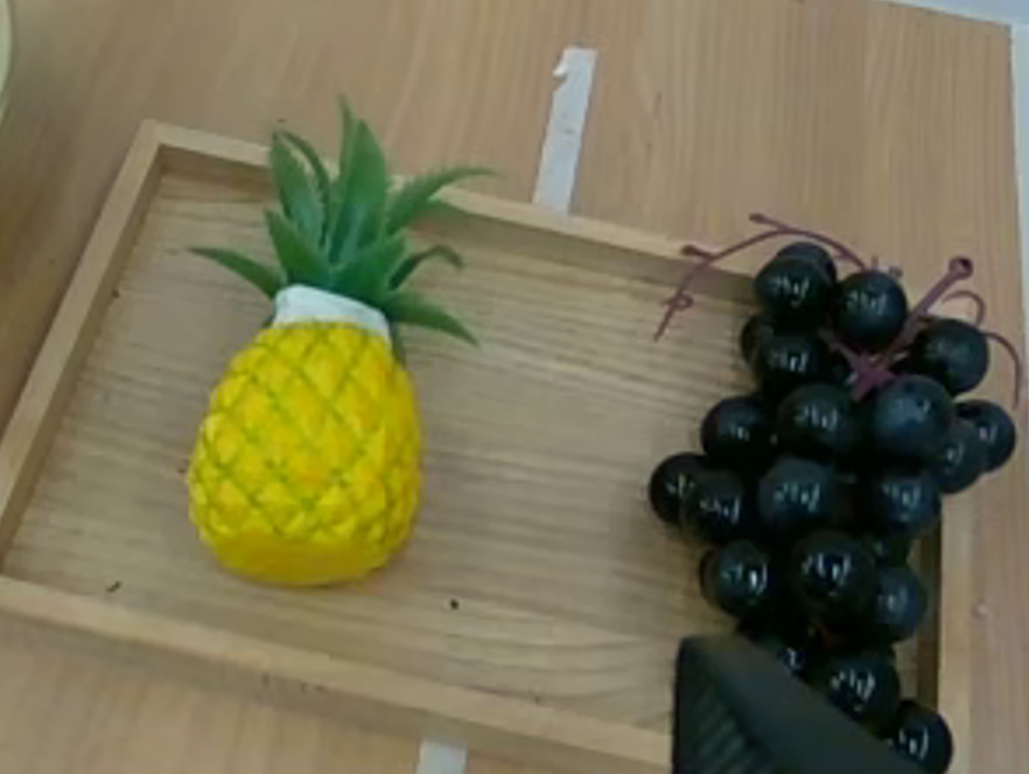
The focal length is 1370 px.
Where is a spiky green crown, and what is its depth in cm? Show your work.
Pixel: (344, 218)
Endpoints: (335, 290), (373, 134)
Span in the image = sqrt((373 - 335)^2 + (290 - 134)^2) = 161 px
True span: about 4.5 cm
Depth = focal length * true span / span in the image = 1370 * 4.5 / 161 = 38.3 cm
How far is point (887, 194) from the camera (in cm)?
46.6
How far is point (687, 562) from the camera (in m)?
0.379
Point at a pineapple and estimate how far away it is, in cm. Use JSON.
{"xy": [306, 457], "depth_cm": 32.3}
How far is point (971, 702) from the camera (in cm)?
35.4
